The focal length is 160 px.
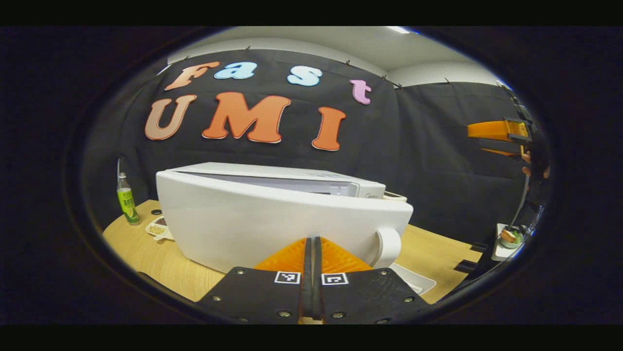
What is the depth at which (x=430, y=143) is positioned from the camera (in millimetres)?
782

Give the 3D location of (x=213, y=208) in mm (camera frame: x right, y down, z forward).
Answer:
(-101, 36, 134)

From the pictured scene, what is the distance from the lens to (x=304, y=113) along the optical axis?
0.751 meters

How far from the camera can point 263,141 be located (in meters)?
0.707

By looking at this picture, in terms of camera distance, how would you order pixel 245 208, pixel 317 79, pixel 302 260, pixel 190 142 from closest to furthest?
pixel 302 260
pixel 245 208
pixel 190 142
pixel 317 79

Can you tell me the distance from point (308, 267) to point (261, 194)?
83 millimetres

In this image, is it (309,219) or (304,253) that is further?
(309,219)

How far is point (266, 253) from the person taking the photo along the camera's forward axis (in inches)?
5.80

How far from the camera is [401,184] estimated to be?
97.3 centimetres

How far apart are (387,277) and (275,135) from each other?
29.85 inches

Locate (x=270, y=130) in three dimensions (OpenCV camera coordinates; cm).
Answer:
(-19.9, -26.2, 70.8)

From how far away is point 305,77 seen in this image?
716 mm

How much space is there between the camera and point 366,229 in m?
0.149

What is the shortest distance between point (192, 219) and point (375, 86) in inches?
51.09

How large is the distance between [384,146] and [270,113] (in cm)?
77.8

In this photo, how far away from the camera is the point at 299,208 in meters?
0.140

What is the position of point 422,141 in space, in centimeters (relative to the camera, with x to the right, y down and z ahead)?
(75.0, -28.2, 83.7)

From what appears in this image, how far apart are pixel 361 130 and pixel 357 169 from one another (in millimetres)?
281

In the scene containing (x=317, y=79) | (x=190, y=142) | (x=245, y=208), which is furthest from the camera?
(x=317, y=79)

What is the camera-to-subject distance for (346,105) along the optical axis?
83.3 centimetres

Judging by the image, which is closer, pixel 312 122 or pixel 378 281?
pixel 378 281

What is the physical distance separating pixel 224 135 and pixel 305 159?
433 mm

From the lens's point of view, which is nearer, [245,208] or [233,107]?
[245,208]
